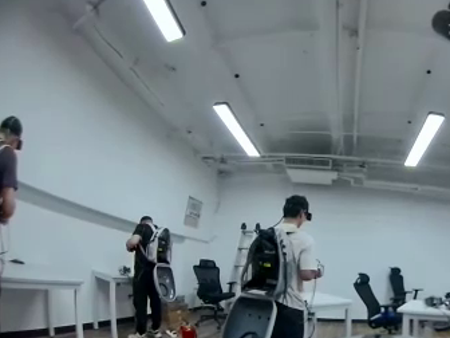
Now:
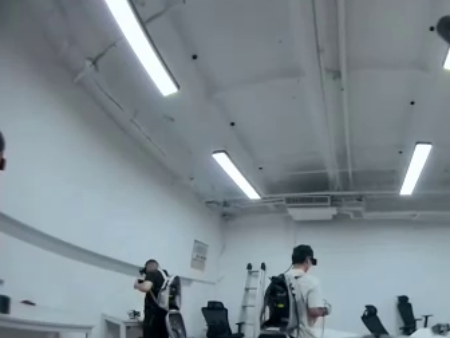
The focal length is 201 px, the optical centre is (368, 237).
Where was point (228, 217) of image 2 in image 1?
[224, 175]
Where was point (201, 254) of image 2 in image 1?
[195, 211]
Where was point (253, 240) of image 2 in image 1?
[249, 200]
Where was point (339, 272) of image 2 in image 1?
[335, 239]
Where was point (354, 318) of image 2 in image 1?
[346, 284]
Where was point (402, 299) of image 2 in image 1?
[394, 271]
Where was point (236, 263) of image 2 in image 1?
[230, 222]
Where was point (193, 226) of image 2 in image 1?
[188, 181]
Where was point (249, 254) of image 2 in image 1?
[244, 213]
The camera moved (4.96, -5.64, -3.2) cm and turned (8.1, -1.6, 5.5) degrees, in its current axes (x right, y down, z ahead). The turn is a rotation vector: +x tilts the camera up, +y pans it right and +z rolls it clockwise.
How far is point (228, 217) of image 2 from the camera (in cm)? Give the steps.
Same point in image 1: (224, 175)
Lens distortion: too large to triangulate
Estimated depth ~ 375.8 cm
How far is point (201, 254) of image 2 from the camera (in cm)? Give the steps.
Same point in image 1: (195, 211)
Lens distortion: too large to triangulate
Estimated depth ~ 303.7 cm
